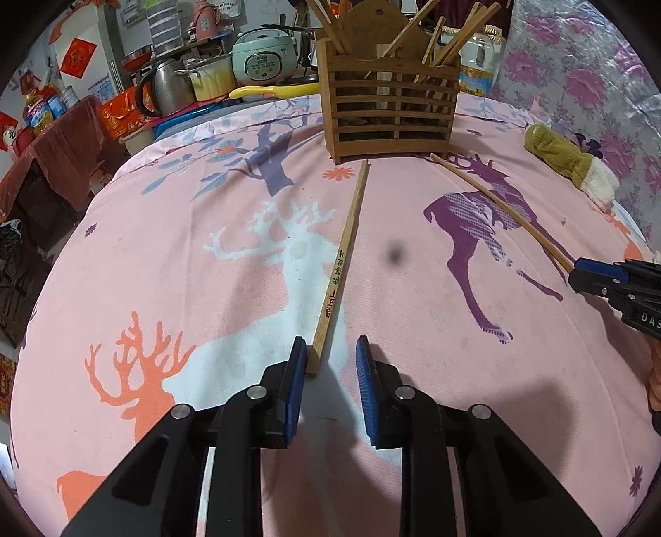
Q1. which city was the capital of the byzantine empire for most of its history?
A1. it was constantinople, which is now istanbul.

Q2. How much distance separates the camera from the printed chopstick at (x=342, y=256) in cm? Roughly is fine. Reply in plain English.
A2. Close to 16 cm.

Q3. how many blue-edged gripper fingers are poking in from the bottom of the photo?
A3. two

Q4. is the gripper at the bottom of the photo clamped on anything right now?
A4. no, its jaws are open and it isn't gripping anything.

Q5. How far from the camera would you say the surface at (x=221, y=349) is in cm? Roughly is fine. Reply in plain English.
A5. I'd estimate 13 cm.

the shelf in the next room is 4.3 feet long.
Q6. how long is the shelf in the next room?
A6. 4.3 feet

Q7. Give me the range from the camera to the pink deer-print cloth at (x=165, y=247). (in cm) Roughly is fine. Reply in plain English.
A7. 18 cm, roughly.

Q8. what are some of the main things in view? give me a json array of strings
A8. ["pink tablecloth with deer prints", "slatted wooden holder", "wooden chopsticks", "rice cooker", "kettle", "yellow-handled utensil", "green and white fuzzy item", "floral curtain or cloth"]

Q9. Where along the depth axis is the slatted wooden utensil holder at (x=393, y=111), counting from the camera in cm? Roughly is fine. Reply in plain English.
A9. Maybe 21 cm.

